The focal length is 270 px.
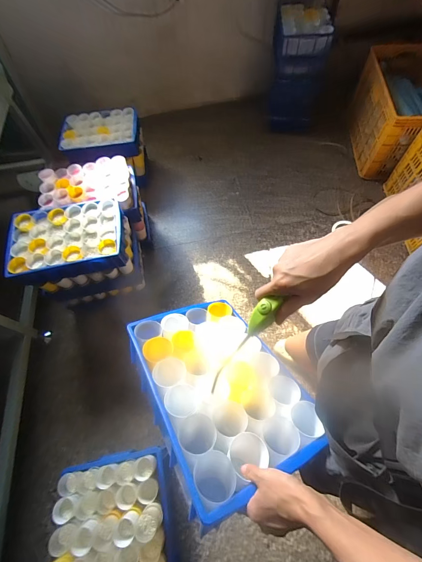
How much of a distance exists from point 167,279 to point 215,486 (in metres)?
0.999

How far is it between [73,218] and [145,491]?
96.3 cm

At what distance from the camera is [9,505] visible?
38.82 inches

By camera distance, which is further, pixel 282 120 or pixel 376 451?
pixel 282 120

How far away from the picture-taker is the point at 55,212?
1.005 m

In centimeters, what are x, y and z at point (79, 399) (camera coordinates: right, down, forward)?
(-54.8, 48.9, 114.8)

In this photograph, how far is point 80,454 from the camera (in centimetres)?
109.3

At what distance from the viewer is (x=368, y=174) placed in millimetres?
1497

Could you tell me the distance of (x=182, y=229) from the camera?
149.0cm

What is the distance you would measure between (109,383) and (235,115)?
162.9 cm

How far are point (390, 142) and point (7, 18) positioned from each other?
197.1cm

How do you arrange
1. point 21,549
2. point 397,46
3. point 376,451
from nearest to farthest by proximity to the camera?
1. point 376,451
2. point 21,549
3. point 397,46

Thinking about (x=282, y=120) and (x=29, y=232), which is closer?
(x=29, y=232)

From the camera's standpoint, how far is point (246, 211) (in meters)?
1.514

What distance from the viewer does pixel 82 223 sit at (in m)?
0.994

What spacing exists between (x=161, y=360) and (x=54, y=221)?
0.763m

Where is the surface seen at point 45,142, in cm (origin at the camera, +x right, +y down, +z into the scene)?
(-88.3, -74.1, 143.6)

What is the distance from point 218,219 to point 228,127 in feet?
1.995

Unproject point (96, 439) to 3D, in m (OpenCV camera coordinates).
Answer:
(-0.462, 0.638, 1.116)

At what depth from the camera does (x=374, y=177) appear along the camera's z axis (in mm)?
1513

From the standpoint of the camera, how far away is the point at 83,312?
4.139 ft

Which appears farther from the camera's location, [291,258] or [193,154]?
[193,154]

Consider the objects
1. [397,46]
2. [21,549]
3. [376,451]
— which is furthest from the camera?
[397,46]
